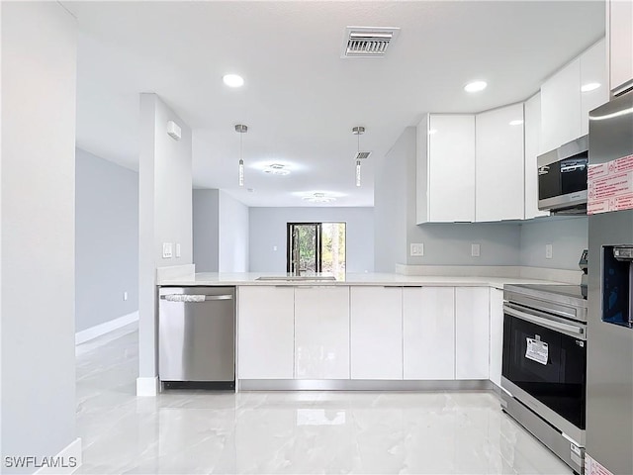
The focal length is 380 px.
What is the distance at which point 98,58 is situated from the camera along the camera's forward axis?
2410mm

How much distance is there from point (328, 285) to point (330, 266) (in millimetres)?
8349

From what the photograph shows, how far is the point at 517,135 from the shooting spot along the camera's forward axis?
3.06m

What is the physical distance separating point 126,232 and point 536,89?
5.55 m

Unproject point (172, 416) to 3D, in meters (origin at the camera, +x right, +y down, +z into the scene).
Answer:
(-0.99, 1.23, 2.59)

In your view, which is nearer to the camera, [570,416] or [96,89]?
[570,416]

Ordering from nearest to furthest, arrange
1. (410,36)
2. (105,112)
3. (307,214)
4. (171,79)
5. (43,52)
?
(43,52) < (410,36) < (171,79) < (105,112) < (307,214)

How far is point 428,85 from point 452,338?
6.43ft

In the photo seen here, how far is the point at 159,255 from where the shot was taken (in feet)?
10.1

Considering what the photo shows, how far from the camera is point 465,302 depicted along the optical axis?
301 centimetres

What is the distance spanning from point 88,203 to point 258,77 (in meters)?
3.39

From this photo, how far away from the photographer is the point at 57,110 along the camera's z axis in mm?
1849

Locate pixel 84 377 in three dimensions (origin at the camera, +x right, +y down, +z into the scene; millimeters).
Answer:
(-2075, 1252, 3373)

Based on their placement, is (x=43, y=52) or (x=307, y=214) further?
(x=307, y=214)

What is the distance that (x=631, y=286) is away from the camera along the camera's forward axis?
145cm

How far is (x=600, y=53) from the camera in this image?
2104mm

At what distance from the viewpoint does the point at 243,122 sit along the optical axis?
3.63 metres

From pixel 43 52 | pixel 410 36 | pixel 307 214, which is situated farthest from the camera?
pixel 307 214

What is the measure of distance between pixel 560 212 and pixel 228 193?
7.09 m

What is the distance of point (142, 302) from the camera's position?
9.80ft

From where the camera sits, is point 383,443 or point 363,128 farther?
point 363,128

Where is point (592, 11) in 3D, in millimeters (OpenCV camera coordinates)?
(1395, -1140, 1902)

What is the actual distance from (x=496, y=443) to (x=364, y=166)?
4093mm
